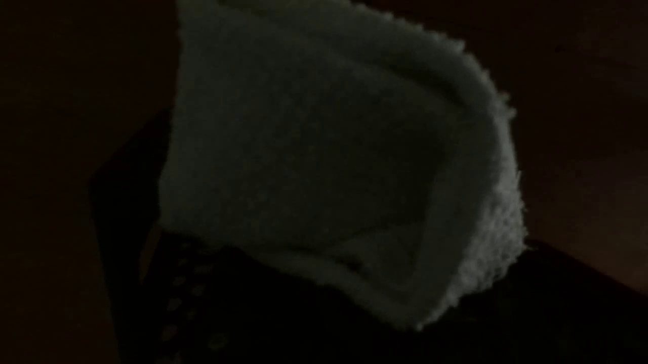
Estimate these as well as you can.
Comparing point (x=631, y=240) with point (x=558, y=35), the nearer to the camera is point (x=558, y=35).
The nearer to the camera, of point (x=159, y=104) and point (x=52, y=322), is point (x=159, y=104).
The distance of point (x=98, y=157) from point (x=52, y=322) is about five inches.
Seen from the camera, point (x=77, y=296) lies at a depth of ten inches.
